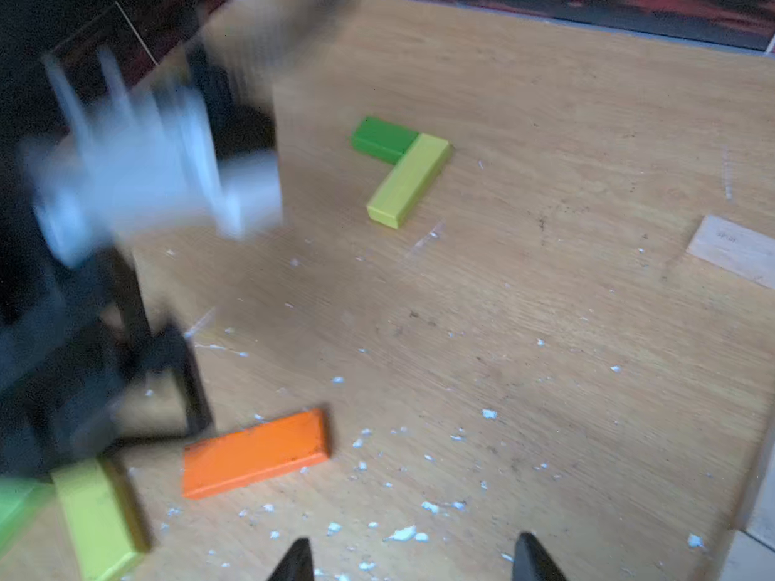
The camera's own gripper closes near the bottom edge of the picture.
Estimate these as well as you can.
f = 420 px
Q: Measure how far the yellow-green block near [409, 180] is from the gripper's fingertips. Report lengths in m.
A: 0.298 m
